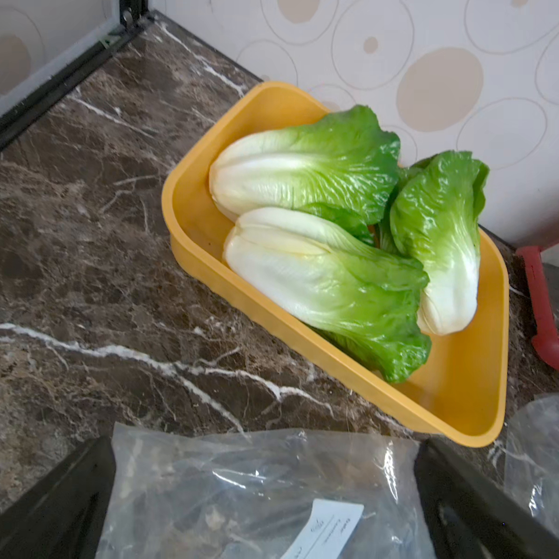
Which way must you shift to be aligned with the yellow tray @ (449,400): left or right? Right.
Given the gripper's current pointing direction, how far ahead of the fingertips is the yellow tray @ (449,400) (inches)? 6.9 in.
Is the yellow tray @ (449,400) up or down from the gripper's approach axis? Down.
